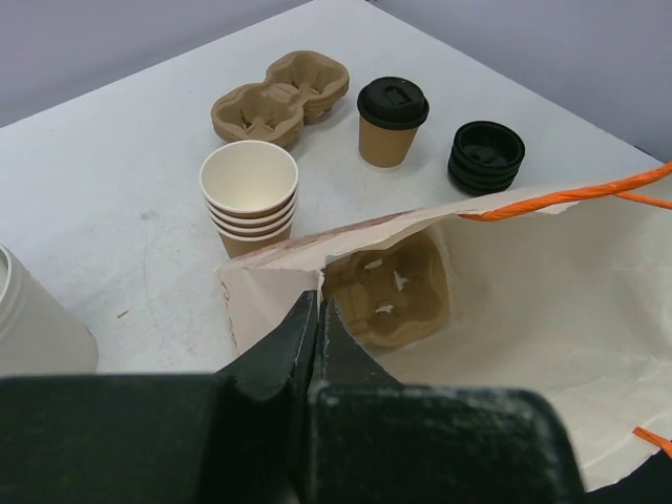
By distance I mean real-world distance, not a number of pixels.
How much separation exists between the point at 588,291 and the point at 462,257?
3.77 inches

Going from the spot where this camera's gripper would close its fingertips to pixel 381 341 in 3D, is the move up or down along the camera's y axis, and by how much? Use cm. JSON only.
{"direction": "down", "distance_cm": 5.4}

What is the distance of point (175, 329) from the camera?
419 millimetres

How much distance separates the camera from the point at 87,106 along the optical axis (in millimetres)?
590

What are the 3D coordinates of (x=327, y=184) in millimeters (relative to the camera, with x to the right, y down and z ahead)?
(-9, -95, 544)

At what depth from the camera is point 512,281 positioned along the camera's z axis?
0.965ft

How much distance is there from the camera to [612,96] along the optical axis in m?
0.660

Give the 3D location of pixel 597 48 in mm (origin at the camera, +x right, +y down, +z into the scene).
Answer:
(415, -327, 641)

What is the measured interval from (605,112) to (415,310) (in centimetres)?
57.9

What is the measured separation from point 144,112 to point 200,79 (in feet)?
0.356

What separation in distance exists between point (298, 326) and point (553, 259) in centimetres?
22.3

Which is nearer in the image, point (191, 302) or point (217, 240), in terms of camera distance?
point (191, 302)

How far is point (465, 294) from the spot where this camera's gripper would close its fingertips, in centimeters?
21.3

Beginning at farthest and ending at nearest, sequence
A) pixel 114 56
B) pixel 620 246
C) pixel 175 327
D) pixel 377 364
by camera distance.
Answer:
pixel 114 56 → pixel 175 327 → pixel 620 246 → pixel 377 364

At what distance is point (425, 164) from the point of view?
1.896ft

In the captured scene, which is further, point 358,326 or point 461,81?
point 461,81

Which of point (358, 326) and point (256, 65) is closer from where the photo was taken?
point (358, 326)

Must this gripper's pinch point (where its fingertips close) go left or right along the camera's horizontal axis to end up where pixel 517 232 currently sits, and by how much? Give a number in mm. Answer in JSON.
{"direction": "right", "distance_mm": 133}

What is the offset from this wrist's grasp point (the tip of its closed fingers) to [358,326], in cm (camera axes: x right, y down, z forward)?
(2.6, 4.2, 20.5)

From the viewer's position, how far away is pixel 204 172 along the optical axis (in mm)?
365

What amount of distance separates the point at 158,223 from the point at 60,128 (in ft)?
0.748

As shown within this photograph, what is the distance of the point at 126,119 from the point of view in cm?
58.2

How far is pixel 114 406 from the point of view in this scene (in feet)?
0.104

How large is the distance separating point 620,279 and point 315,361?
22.9cm

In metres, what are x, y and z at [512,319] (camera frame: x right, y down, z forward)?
(0.127, 0.044, 0.291)

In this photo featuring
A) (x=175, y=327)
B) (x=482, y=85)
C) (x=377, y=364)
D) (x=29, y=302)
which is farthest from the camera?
(x=482, y=85)

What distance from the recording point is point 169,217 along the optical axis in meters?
0.495
